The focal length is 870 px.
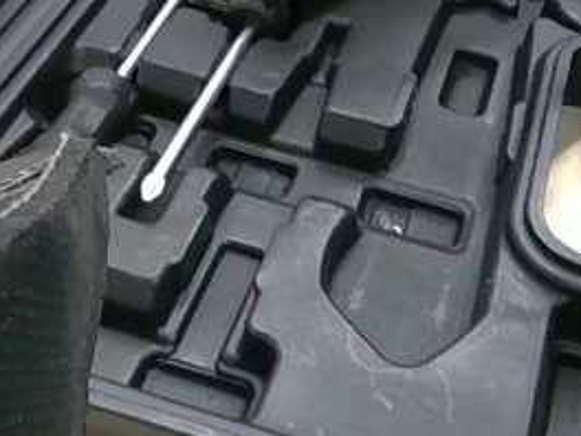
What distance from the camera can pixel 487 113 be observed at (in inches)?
9.78

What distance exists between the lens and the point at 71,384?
0.275 feet

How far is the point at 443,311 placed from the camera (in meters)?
0.20

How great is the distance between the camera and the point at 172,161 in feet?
0.72

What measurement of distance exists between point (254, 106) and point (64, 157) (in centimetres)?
14.4

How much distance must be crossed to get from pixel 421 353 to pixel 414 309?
0.039 ft

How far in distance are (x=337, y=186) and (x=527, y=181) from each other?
0.05 meters

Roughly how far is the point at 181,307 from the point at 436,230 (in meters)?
0.07

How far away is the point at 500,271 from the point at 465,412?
3.7cm

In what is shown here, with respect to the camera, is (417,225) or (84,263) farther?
(417,225)

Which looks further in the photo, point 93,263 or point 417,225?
point 417,225

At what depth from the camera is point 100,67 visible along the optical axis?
23.9 centimetres

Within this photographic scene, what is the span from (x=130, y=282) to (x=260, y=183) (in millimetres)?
52

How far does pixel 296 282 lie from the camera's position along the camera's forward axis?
0.20 metres

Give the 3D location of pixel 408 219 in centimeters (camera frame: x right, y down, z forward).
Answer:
(3.1, 0.0, 22.7)

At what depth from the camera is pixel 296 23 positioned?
253mm

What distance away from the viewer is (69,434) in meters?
0.08

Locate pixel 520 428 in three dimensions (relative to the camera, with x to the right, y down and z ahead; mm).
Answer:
(47, 43, 174)

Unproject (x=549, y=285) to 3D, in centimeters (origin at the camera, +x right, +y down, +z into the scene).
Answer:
(5.9, 1.5, 19.4)

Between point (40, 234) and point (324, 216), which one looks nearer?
point (40, 234)

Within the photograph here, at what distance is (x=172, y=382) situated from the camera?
0.652 ft
